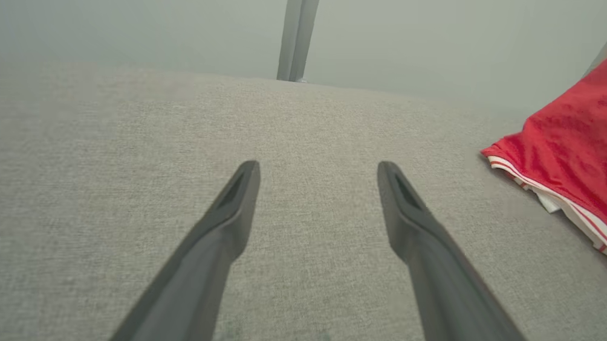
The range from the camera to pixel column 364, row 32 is 69.3 cm.
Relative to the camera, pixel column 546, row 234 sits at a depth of 25.5 cm.
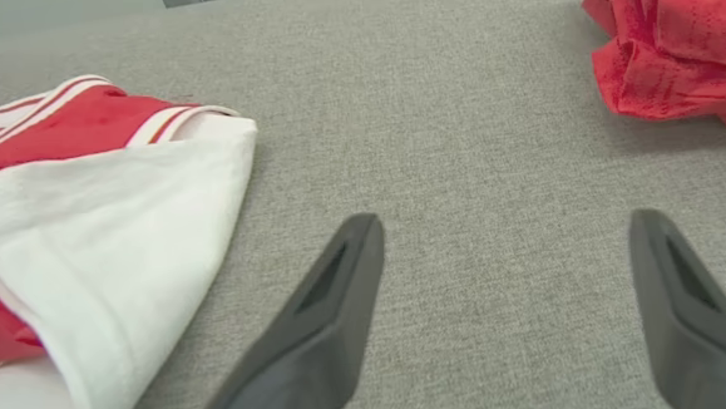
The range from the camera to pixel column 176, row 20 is 38.6 cm.
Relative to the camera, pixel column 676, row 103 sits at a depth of 21.1 cm.
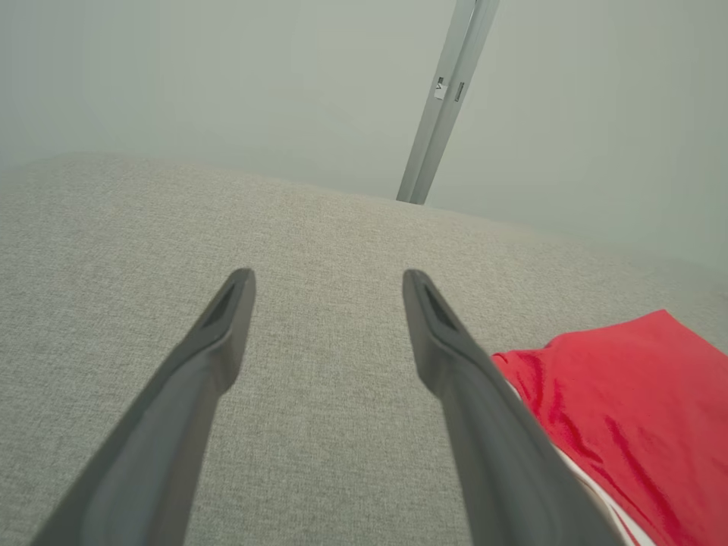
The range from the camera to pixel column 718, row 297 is 47.0 cm.
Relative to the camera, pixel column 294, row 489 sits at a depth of 17.4 cm.
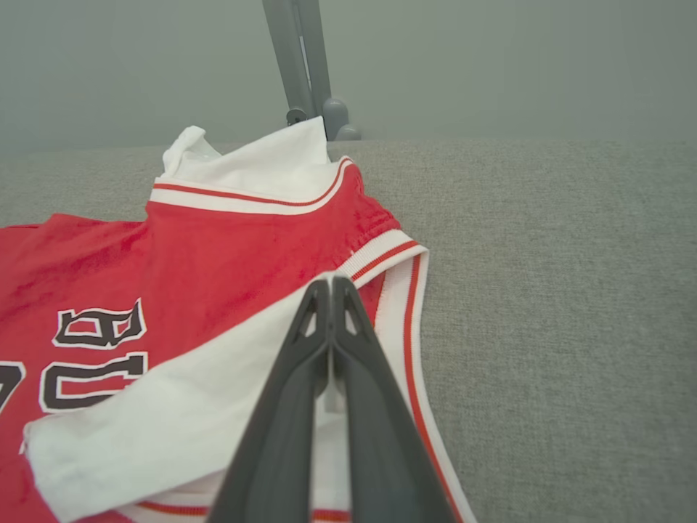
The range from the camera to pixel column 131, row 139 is 61.3 cm.
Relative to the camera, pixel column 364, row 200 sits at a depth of 20.9 cm.
